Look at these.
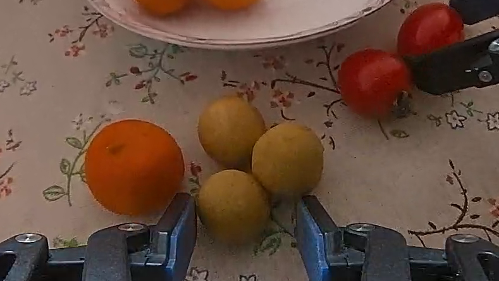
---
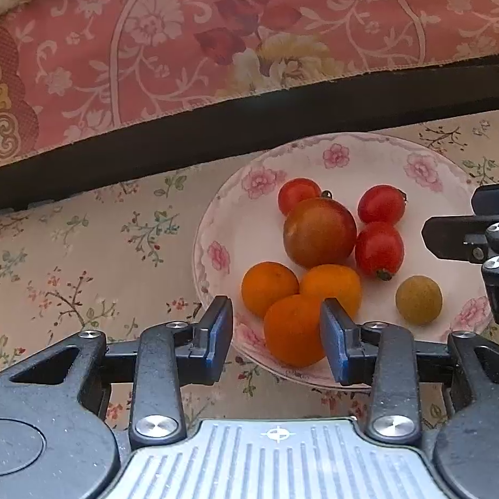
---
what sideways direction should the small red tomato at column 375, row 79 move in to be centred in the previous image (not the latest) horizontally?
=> Left
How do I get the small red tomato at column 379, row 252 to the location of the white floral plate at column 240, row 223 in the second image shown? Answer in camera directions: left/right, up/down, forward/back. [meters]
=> 0.08 m left, 0.02 m up and 0.04 m forward
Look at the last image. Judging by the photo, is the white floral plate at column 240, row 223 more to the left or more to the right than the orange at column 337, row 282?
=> Left
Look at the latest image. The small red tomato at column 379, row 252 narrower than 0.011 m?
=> No
